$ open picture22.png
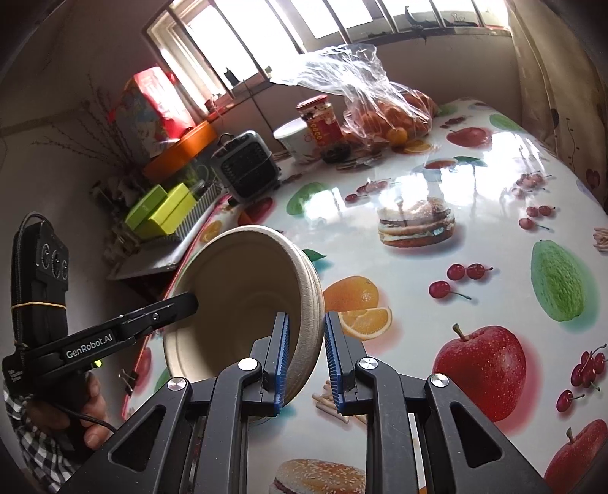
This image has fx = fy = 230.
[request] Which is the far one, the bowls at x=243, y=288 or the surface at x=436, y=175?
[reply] the surface at x=436, y=175
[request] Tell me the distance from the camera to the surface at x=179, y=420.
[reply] 50 mm
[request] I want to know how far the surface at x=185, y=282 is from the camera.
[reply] 173 mm
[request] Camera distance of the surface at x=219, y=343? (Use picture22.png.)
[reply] 174 mm
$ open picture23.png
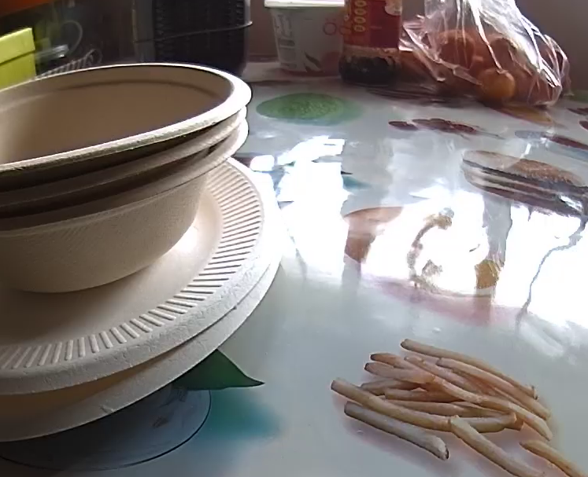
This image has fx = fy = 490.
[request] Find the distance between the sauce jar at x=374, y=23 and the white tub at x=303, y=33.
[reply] 87 mm
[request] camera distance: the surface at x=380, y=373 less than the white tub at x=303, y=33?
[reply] yes
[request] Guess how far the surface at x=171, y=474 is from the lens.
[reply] 114 mm
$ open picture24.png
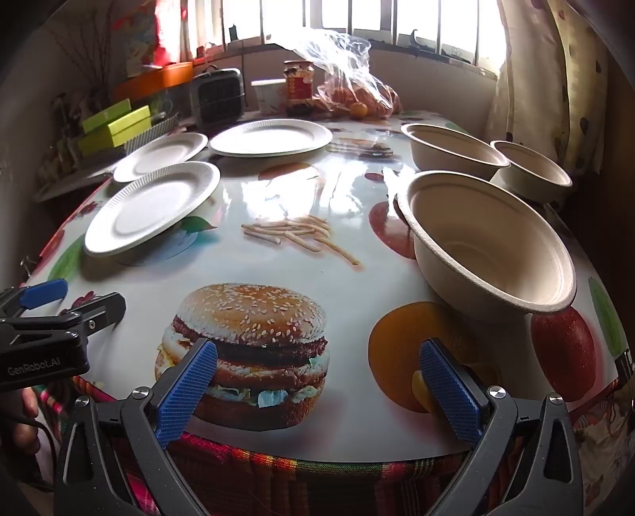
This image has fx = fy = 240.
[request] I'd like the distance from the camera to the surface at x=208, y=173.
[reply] 233 mm
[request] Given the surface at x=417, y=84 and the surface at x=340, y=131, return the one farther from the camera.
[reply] the surface at x=417, y=84
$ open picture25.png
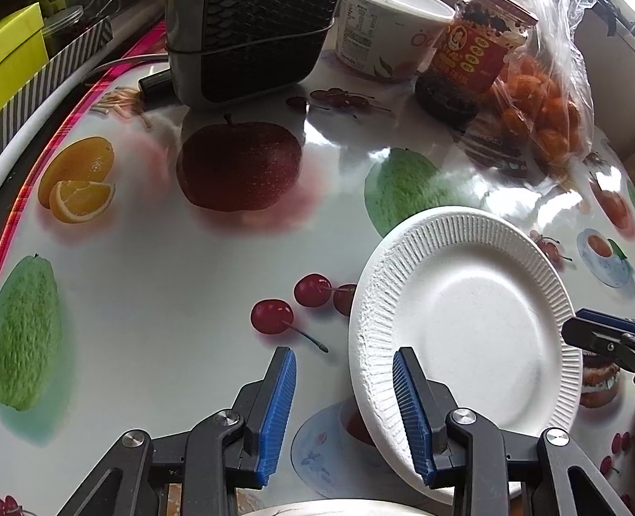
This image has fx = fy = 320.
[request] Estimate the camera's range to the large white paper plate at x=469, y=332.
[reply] 165 mm
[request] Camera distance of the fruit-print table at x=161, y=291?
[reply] 149 mm
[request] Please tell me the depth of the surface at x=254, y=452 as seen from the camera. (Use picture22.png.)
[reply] 157 mm
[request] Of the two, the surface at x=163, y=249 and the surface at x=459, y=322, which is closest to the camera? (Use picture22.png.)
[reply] the surface at x=459, y=322
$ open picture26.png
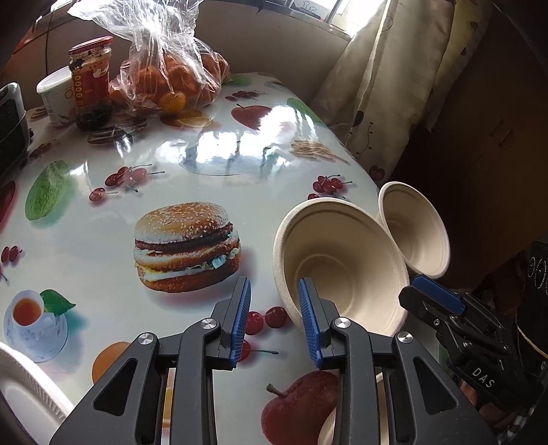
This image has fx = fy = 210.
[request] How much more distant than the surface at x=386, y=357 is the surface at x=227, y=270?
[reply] 106 mm
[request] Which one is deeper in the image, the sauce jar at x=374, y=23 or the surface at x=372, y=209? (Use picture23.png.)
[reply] the sauce jar at x=374, y=23
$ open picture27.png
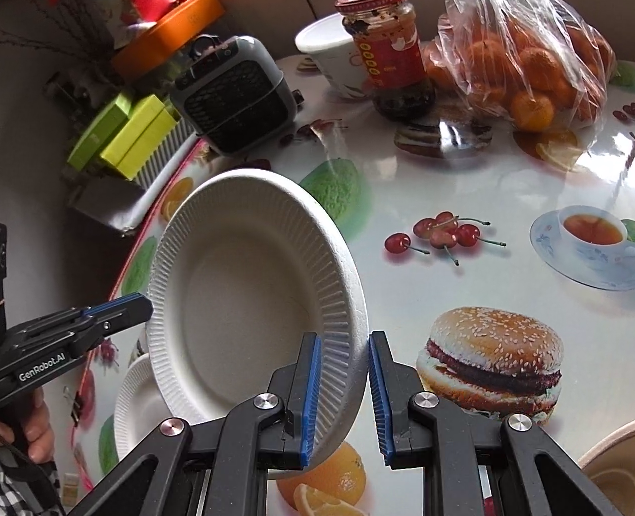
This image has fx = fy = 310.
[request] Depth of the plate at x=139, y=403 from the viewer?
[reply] 240 mm
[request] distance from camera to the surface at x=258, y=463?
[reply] 61 mm
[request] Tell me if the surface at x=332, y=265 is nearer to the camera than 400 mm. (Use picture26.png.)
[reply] yes
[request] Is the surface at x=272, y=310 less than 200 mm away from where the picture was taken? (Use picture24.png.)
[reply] yes
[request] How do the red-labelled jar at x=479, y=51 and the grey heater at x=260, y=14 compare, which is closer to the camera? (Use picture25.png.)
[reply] the grey heater
